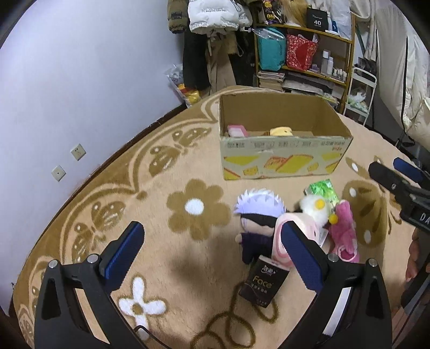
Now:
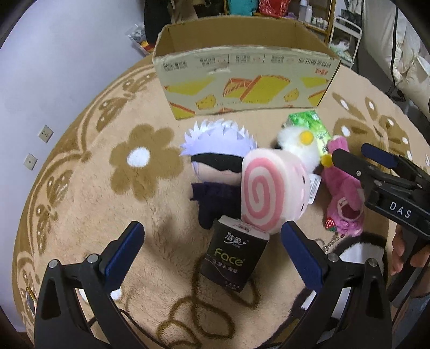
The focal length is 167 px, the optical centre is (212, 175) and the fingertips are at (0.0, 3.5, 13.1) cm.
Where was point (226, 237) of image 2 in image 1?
[263, 268]
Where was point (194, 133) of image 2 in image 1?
[244, 197]
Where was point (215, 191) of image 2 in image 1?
[256, 239]
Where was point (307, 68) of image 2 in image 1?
[326, 147]
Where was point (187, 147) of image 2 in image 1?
[239, 207]
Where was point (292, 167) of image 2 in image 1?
[308, 226]
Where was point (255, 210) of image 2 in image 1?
[282, 252]
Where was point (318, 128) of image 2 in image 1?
[330, 194]
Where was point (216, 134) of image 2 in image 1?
[260, 200]
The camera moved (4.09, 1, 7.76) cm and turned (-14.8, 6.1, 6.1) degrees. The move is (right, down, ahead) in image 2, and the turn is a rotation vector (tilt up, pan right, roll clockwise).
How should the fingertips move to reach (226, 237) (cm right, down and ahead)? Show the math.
Same point in image 1: (263, 268)
Lens distortion: too large to triangulate
Depth by eye ~ 12.9 cm
Right of the camera ~ 1.1 cm
Down from the camera ~ 5.0 cm
From the fingertips = (right, down, depth) - fingertips = (1.1, 5.0, 12.9) - (0.0, 3.5, 13.1) = (1.1, 1.5, -0.2) cm
Between the fingers? maybe
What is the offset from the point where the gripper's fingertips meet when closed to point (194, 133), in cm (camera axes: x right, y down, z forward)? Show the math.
Same point in image 1: (244, 197)
Lens distortion: small
Without the rotation = (244, 197) rotated by (14.8, -6.1, -6.1) degrees = (226, 151)
Disparity in x = 226 - 194 = 32 px
Pixels from centre = 226 - 212 = 14 px
Depth = (focal length * move right - pixels from centre * move ahead) / disparity = (167 * 4.09 - 14 * 7.76) / 32 = (683.03 - 108.64) / 32 = 574.39 / 32 = 17.9 cm
Right of the camera ~ -2.0 cm
Down from the camera ~ -4.7 cm
From the fingertips = (right, down, depth) - fingertips = (-2.0, -4.7, 17.9) - (0.0, 3.5, 13.1) = (-2.0, -8.2, 4.8) cm
Between the fingers? no
